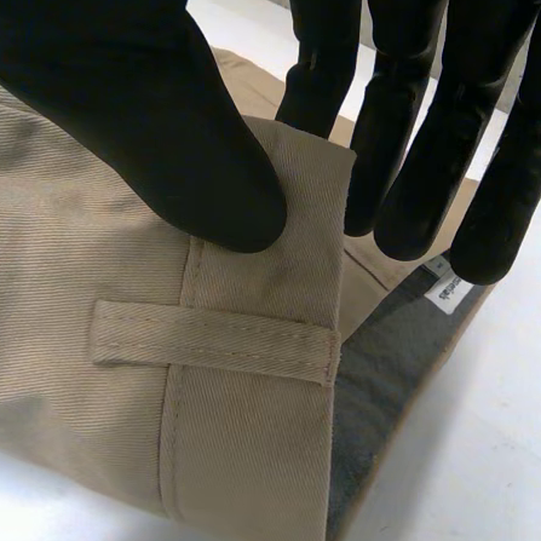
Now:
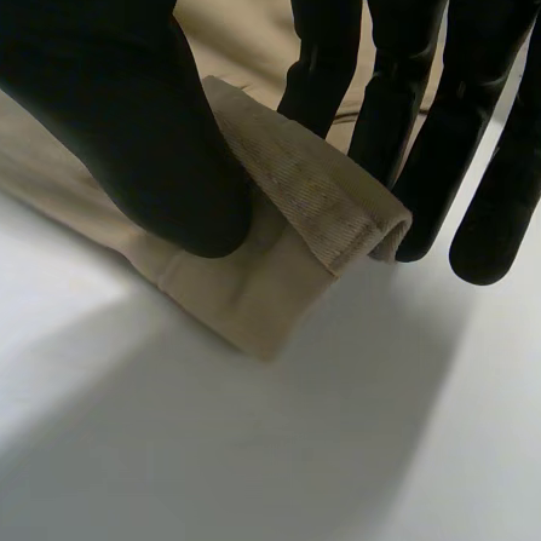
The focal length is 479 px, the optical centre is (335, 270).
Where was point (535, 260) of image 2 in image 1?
out of view
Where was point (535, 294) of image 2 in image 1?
out of view
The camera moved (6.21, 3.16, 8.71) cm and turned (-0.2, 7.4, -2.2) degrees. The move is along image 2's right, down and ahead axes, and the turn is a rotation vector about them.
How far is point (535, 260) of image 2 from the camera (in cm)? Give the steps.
Match in image 1: out of view, so can't triangulate
Depth: about 27.7 cm
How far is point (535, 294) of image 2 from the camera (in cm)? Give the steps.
Match in image 1: out of view, so can't triangulate
Depth: about 24.9 cm
